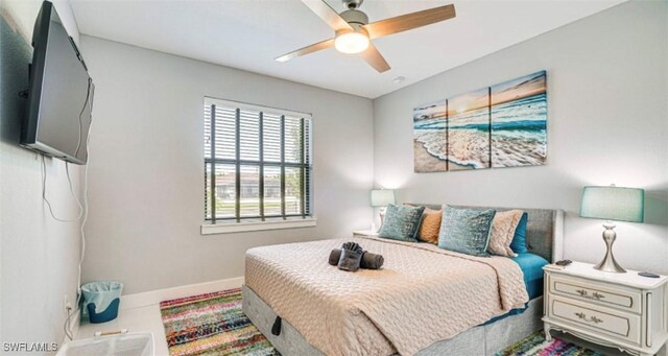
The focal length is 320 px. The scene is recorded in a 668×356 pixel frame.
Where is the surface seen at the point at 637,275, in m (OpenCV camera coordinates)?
(2.14, 0.69, 2.23)

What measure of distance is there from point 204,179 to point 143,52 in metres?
1.44

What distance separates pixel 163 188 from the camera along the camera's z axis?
3.36m

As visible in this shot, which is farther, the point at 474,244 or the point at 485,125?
the point at 485,125

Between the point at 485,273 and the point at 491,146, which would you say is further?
the point at 491,146

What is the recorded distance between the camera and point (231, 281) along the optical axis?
3.73 meters

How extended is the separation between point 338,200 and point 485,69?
250 cm

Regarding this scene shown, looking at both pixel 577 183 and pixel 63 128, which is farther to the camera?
pixel 577 183

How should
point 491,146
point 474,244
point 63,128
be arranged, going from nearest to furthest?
point 63,128, point 474,244, point 491,146

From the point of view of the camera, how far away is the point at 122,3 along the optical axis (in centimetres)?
250

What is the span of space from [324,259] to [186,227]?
1821 millimetres

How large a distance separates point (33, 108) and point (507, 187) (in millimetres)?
3616

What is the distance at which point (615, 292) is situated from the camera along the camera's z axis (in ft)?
6.98

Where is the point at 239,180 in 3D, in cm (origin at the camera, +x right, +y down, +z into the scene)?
(-116, 3, 389)

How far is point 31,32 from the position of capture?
1533 mm

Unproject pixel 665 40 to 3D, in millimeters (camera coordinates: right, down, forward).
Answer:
(2413, -1003, 2303)

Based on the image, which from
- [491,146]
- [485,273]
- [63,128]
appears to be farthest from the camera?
[491,146]

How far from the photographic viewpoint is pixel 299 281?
6.61 ft

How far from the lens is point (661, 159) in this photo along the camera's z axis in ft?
7.62

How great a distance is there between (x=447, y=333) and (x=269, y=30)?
9.09ft

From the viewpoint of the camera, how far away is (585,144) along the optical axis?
107 inches

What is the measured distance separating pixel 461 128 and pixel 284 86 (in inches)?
90.3

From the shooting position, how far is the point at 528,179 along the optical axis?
309cm
